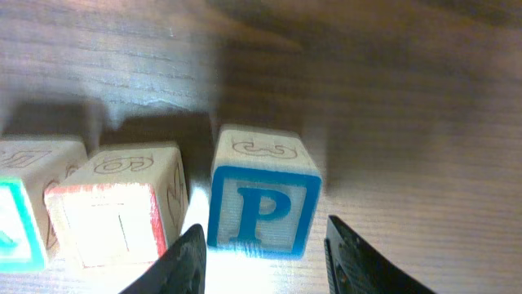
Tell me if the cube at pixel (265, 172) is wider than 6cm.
No.
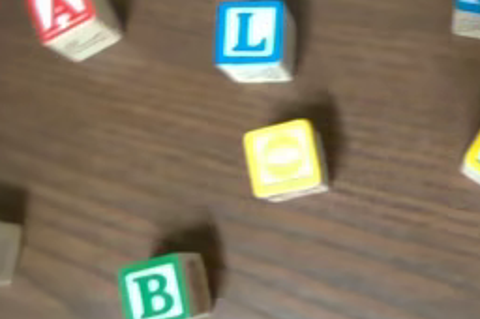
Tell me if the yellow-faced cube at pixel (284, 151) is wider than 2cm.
Yes.
